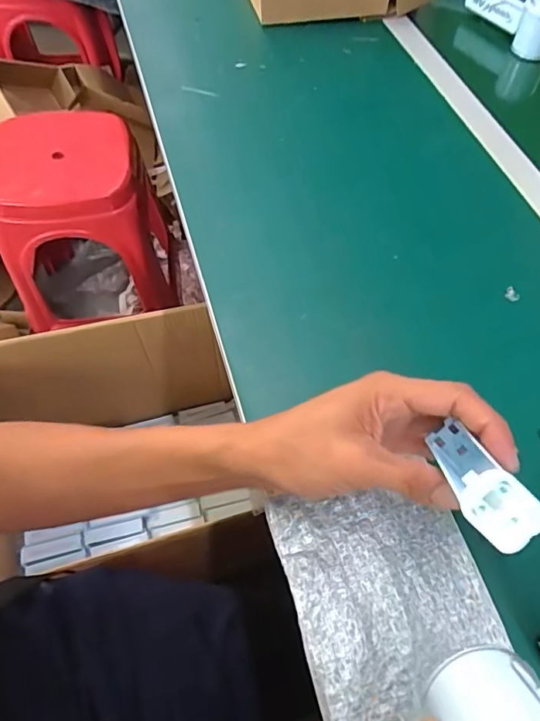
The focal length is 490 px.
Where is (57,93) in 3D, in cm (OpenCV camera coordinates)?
(-54.1, -68.3, 134.9)

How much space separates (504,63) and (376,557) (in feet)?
2.510

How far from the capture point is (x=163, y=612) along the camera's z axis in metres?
0.483

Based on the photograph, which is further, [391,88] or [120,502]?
[391,88]

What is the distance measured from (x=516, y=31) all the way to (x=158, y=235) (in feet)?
3.380

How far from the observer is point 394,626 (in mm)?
292

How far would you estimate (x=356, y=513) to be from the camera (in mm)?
330

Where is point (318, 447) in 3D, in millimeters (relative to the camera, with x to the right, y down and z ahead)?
(28, 50, 275)

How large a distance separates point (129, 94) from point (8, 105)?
0.968ft

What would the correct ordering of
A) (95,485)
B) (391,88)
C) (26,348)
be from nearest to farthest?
(95,485), (391,88), (26,348)

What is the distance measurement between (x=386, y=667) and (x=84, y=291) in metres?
1.263

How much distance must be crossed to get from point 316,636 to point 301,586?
0.096 feet

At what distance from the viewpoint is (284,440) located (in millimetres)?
283

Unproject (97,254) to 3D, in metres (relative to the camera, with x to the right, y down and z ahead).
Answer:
(-0.476, -0.290, 1.433)

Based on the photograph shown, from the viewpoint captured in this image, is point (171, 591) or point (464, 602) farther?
point (171, 591)

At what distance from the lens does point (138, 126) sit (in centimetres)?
138.9

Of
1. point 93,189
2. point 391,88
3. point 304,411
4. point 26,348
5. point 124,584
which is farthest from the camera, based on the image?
point 93,189

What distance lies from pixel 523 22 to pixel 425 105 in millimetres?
204

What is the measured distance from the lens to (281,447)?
0.281m

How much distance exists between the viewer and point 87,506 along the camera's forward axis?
0.355 metres

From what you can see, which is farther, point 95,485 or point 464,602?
point 95,485

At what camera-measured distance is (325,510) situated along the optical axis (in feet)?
1.083

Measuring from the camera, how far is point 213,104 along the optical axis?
2.000 feet
